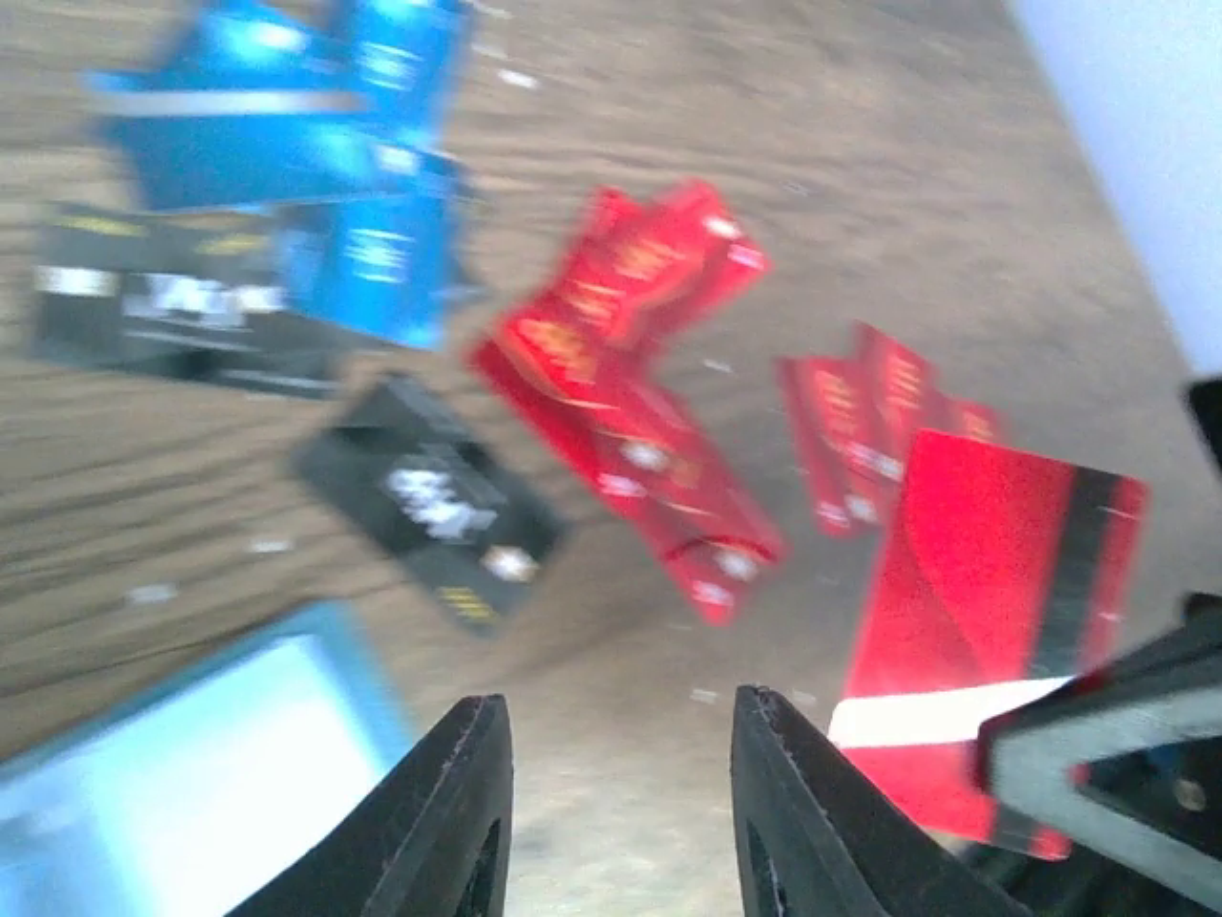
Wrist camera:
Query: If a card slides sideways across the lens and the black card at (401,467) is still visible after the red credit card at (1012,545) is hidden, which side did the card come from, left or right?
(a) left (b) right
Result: (b) right
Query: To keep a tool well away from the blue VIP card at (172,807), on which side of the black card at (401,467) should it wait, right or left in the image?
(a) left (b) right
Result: (b) right
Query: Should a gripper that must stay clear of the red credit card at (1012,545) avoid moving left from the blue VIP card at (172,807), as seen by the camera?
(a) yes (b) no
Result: (b) no
